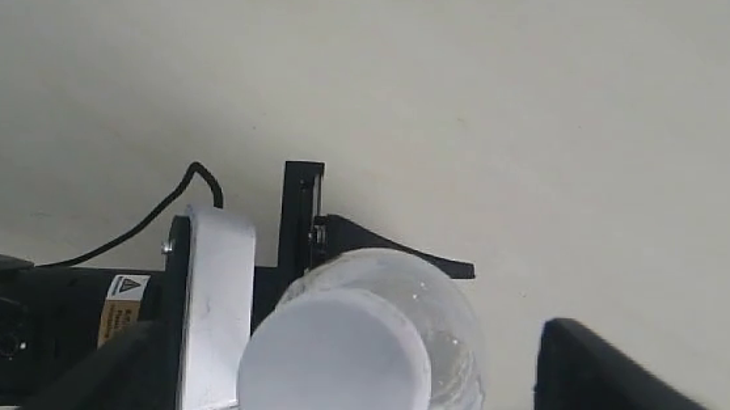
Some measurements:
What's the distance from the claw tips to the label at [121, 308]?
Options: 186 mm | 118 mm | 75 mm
186 mm
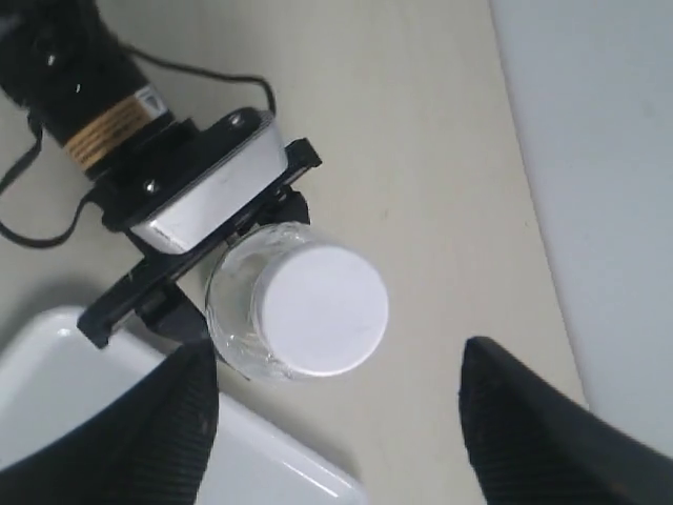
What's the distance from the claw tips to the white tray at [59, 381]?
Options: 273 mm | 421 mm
273 mm
